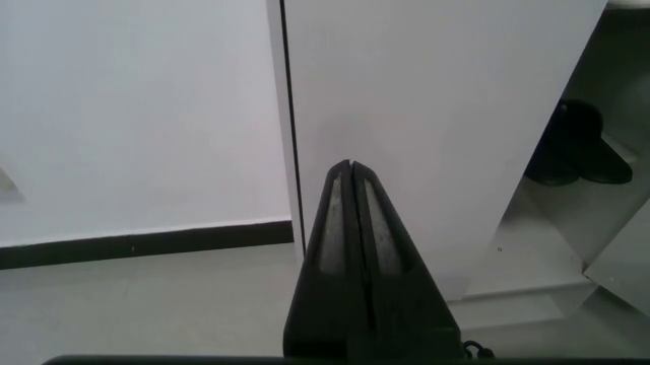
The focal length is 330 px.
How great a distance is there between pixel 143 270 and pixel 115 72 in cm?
44.9

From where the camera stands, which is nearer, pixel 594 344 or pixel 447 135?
pixel 447 135

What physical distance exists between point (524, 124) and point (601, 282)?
0.417m

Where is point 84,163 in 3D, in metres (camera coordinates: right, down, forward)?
(-0.453, -0.042, 0.630)

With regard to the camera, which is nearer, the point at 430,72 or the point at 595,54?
the point at 430,72

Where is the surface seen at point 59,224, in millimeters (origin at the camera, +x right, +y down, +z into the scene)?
(-571, 84, 717)

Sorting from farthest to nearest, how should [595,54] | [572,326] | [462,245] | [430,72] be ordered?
1. [572,326]
2. [595,54]
3. [462,245]
4. [430,72]

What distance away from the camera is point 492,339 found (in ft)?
2.086

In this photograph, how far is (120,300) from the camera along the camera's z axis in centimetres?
71.4

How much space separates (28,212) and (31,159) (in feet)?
0.484

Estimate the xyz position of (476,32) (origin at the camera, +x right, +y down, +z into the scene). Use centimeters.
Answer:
(11.7, -11.7, 25.5)

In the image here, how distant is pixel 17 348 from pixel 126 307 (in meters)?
0.198

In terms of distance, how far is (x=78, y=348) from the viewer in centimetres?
63.1

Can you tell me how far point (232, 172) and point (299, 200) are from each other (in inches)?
14.65

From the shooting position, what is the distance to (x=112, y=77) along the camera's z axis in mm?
534

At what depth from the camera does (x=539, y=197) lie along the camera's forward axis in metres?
0.693

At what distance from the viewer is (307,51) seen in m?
0.247

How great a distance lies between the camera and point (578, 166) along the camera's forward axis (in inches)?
17.59

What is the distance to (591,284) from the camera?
1.892ft

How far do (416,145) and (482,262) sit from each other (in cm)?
39.1

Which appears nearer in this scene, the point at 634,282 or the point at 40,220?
the point at 634,282

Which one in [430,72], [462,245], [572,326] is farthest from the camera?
[572,326]

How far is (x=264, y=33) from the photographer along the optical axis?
51.1cm
